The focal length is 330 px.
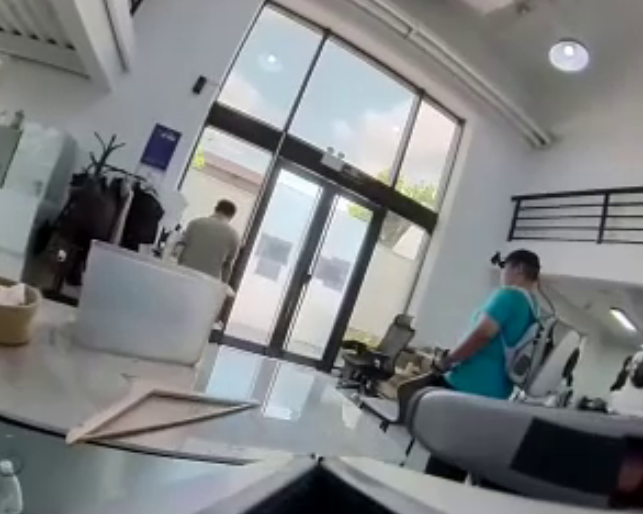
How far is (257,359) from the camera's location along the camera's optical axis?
3.841 ft

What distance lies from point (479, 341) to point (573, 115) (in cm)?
529.9

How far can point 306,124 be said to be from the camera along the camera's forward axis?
4.226 metres

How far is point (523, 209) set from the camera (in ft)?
16.915

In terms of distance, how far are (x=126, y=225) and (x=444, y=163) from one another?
4.598 meters

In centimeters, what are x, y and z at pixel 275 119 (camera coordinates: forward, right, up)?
(405.6, -56.9, 173.9)

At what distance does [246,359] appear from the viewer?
1123 mm

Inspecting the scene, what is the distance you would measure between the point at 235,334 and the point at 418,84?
4.557 m

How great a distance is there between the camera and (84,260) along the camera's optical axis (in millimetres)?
2492

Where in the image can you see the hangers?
(163, 416)

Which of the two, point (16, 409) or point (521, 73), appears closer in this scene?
point (16, 409)

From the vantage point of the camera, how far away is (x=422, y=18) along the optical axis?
14.021ft

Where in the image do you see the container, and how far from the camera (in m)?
[143, 310], 0.727 m

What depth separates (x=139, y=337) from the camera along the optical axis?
731 millimetres

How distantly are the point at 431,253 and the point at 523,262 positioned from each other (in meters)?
2.870

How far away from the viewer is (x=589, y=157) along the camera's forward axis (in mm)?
4314

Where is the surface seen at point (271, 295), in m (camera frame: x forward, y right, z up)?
(4.126, -0.637, -0.481)

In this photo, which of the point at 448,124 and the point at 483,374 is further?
the point at 448,124

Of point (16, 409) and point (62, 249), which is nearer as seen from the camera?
point (16, 409)
